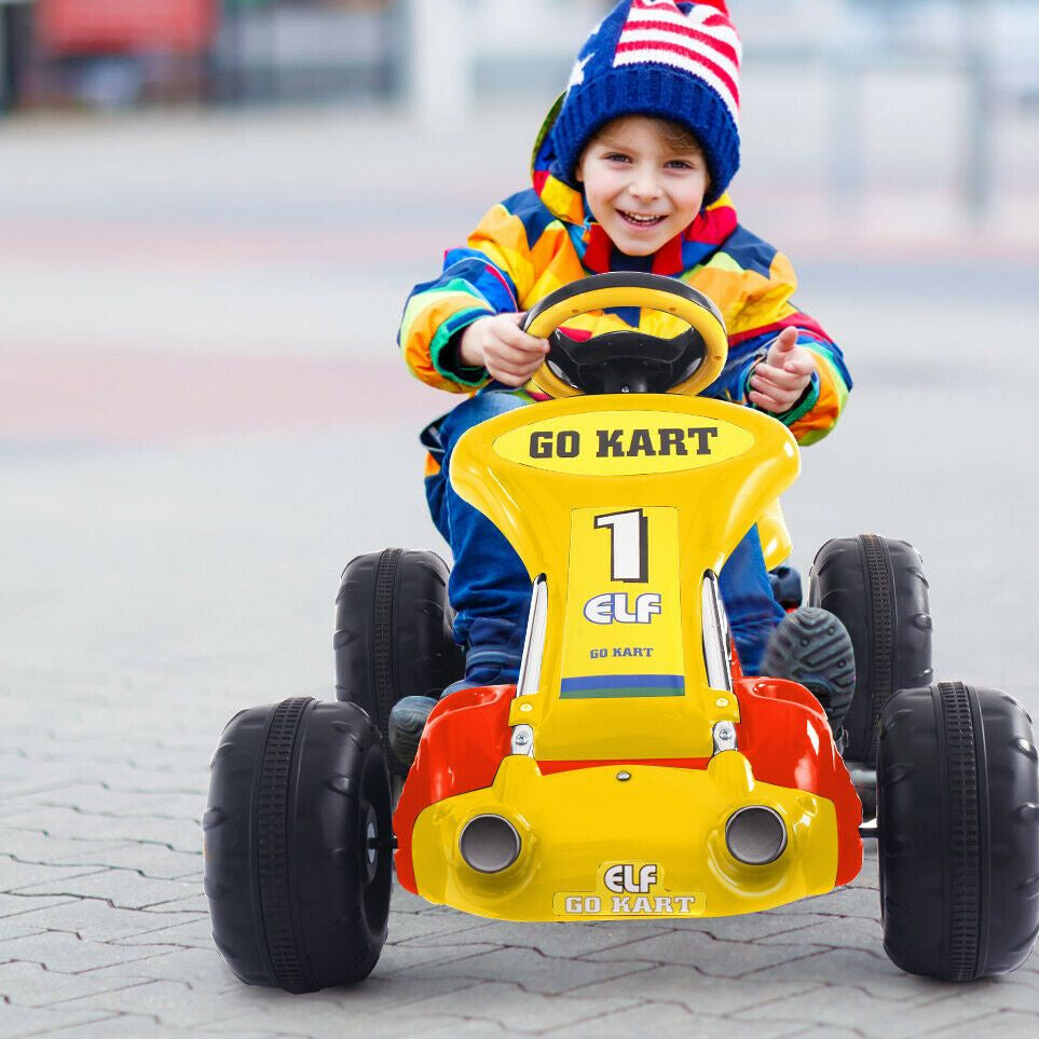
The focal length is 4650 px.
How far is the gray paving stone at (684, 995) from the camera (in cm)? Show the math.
Edges: (568, 995), (799, 995)
Real size ≈ 30.9 cm
Size in the image = 799 − 568 = 231 px
Distance from the camera = focal length × real size / size in the image = 4650 × 30.9 / 231 = 622.0 cm
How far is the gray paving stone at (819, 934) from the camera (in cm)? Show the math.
Edges: (738, 925), (878, 929)
Real size ≈ 20.0 cm
Size in the image = √((878 − 738)² + (929 − 925)²) = 140 px
Distance from the camera = focal length × real size / size in the image = 4650 × 20.0 / 140 = 664.3 cm
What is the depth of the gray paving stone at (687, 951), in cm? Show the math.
Edges: (604, 949), (808, 949)
Real size ≈ 28.6 cm
Size in the image = 808 − 604 = 204 px
Distance from the camera = focal length × real size / size in the image = 4650 × 28.6 / 204 = 651.9 cm
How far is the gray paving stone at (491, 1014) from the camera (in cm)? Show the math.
Edges: (364, 1016), (609, 1016)
Real size ≈ 32.1 cm
Size in the image = 609 − 364 = 245 px
Distance from the camera = focal length × real size / size in the image = 4650 × 32.1 / 245 = 609.2 cm
